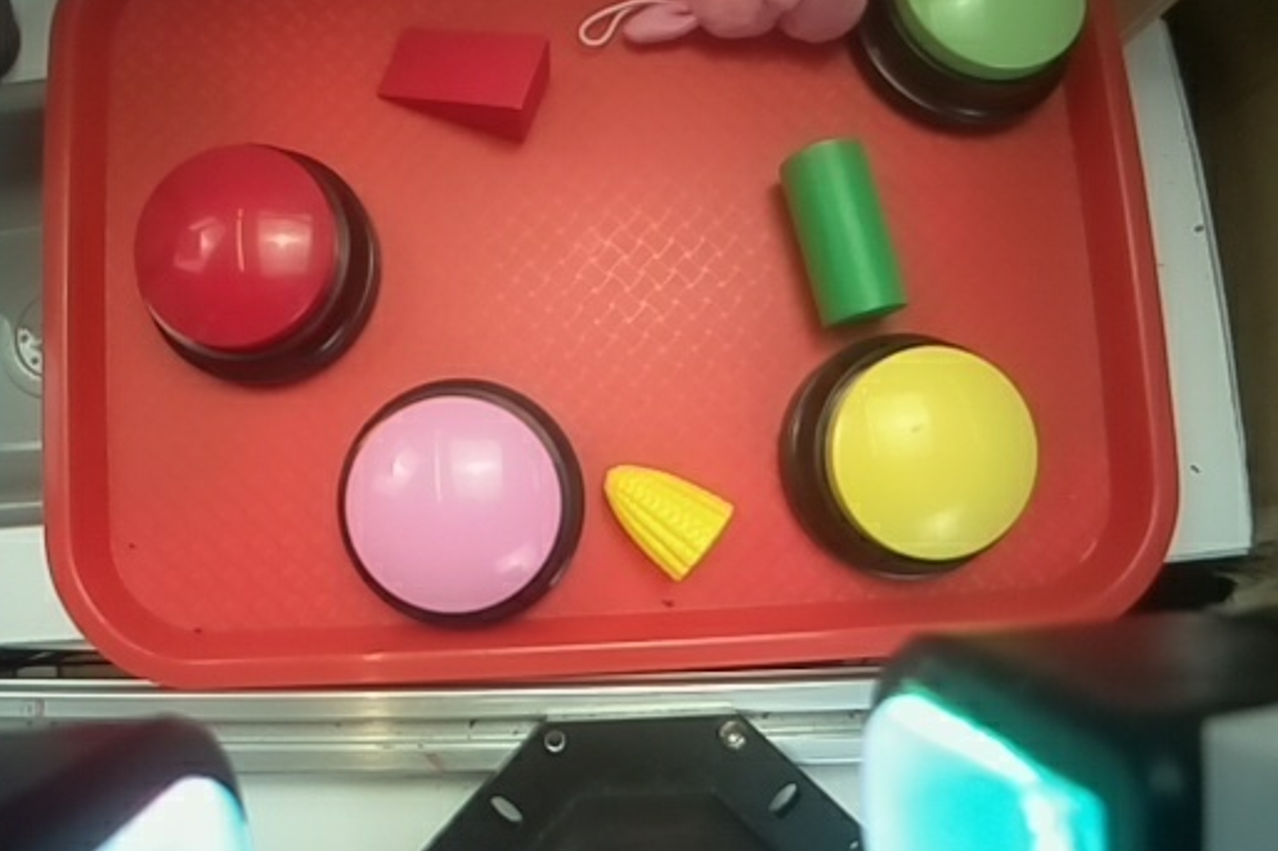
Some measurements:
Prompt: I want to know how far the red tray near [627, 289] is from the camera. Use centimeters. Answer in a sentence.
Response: The range from the camera to the red tray near [627, 289] is 30.2 cm.

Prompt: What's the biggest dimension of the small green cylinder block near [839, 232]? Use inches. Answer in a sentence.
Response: The longest visible dimension of the small green cylinder block near [839, 232] is 2.4 in.

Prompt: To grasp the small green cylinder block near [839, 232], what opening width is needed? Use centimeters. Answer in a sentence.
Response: The real-world width of the small green cylinder block near [839, 232] is close to 3.0 cm.

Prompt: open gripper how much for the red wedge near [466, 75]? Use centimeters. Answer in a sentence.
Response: The width across the red wedge near [466, 75] works out to 3.2 cm.

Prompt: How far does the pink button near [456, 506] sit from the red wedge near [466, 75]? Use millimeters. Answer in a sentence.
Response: The pink button near [456, 506] lies at a distance from the red wedge near [466, 75] of about 159 mm.

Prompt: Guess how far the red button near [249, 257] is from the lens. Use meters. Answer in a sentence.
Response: From the viewpoint of this photo, the red button near [249, 257] is 0.271 m away.

